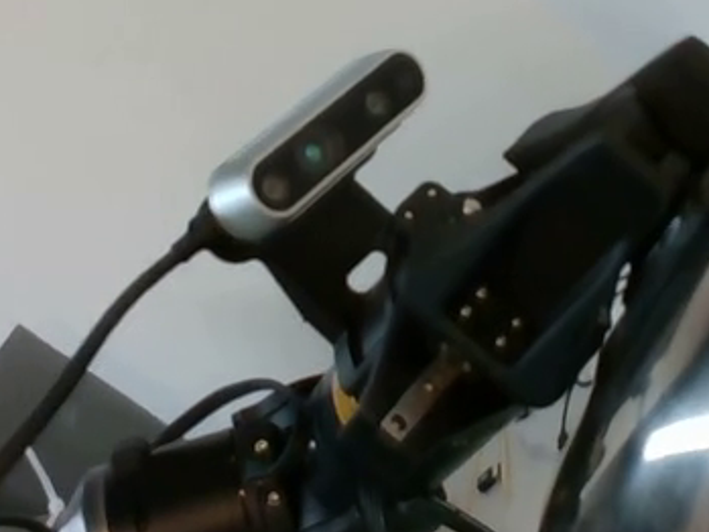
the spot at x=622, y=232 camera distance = 0.30 m
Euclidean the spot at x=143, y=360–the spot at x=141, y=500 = 0.92 m
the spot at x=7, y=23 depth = 1.26 m
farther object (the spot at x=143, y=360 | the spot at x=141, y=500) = the spot at x=143, y=360
